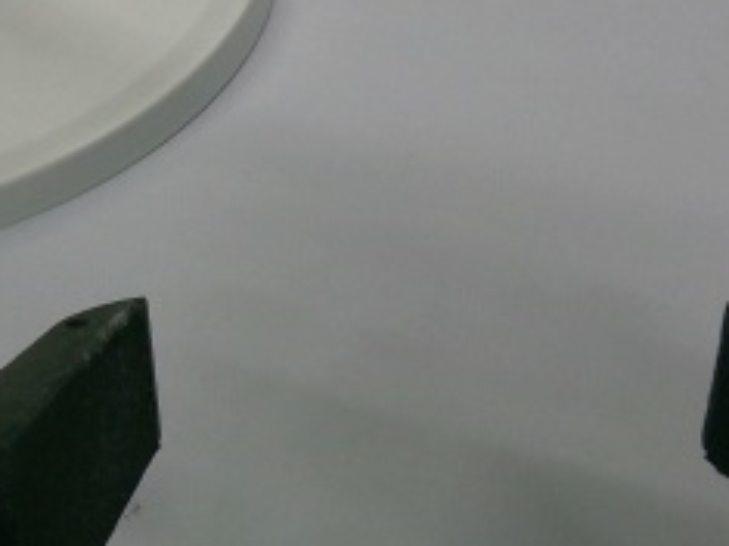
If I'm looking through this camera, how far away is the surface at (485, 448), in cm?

Around 12.2 cm.

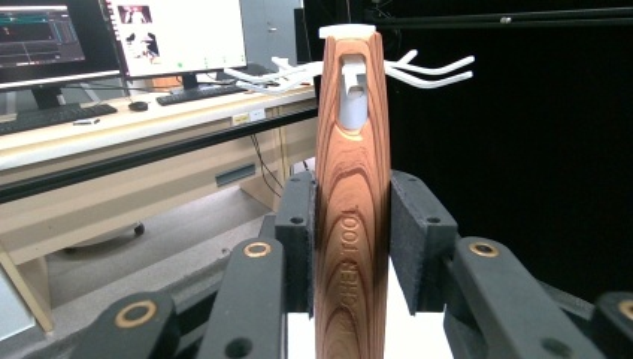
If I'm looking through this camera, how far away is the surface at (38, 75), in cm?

Around 131.8 cm.

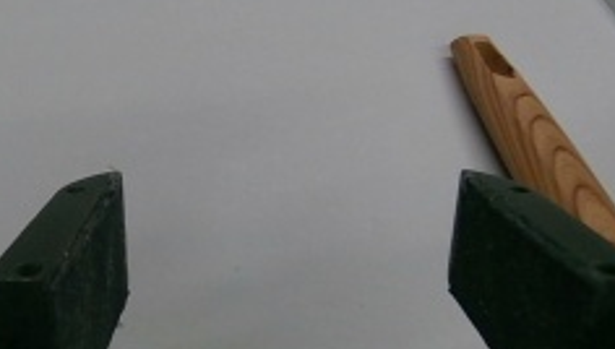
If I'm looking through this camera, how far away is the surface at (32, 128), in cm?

Around 17.8 cm.

